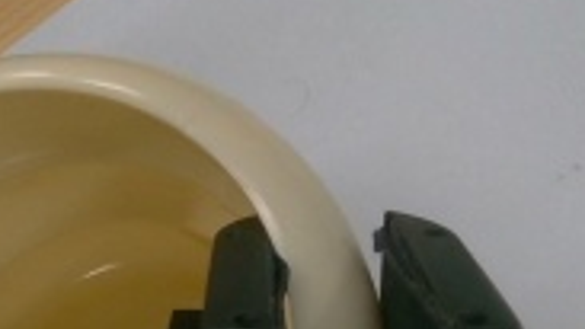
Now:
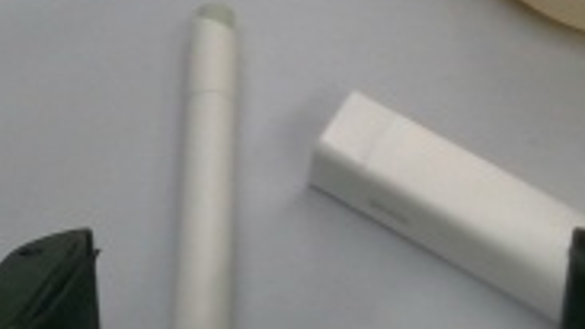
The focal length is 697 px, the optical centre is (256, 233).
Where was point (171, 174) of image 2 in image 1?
out of view
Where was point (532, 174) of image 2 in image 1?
out of view
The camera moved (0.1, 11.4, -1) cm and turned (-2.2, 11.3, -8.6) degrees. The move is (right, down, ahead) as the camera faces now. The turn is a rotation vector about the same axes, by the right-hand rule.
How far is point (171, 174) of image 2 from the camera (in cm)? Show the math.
In image 1: out of view, so can't triangulate
Depth by eye ≈ 17.3 cm
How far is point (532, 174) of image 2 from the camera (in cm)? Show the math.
In image 1: out of view, so can't triangulate
Depth by eye ≈ 18.0 cm
